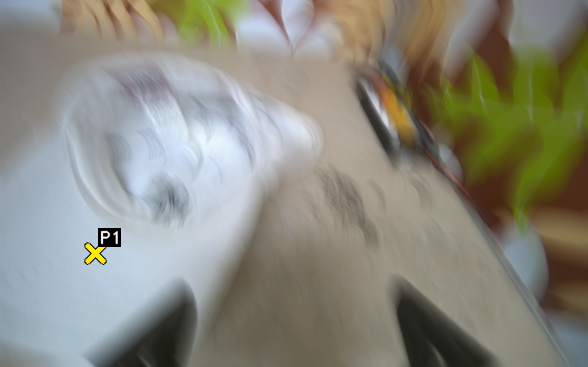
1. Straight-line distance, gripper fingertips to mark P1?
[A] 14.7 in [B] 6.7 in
B
